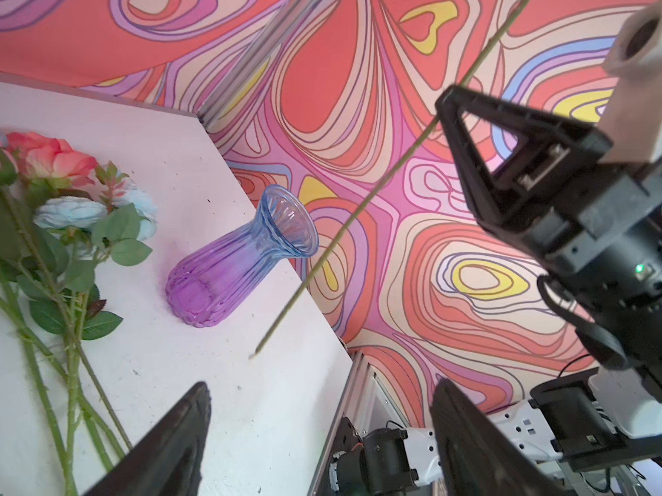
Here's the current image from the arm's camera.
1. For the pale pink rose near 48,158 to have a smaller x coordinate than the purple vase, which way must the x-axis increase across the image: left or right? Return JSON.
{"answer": "right"}
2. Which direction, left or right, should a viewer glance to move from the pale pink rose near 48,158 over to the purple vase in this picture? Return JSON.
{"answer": "right"}
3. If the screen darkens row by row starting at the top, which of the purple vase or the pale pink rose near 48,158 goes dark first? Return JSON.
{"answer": "the pale pink rose"}
